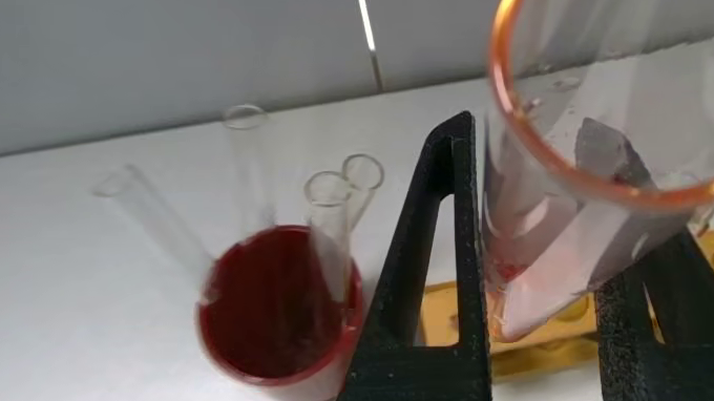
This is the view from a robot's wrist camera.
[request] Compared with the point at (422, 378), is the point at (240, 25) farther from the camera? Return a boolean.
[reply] True
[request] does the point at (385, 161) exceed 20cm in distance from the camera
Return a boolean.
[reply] True
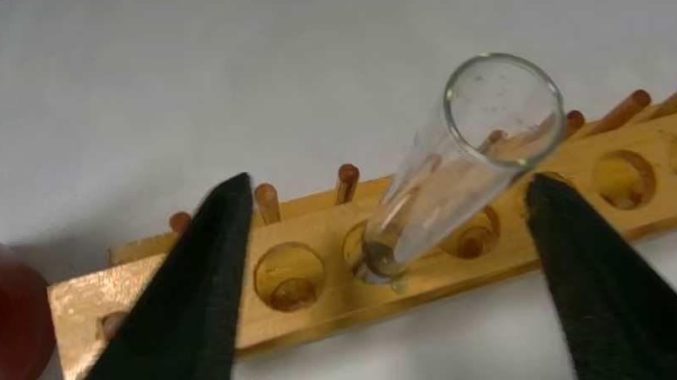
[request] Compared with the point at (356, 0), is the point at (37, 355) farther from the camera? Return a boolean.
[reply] False
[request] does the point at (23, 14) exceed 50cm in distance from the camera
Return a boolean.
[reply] False
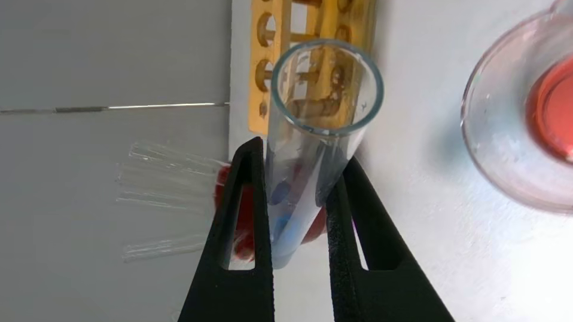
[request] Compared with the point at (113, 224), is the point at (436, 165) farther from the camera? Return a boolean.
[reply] False
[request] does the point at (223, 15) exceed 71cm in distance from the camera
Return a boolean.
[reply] False
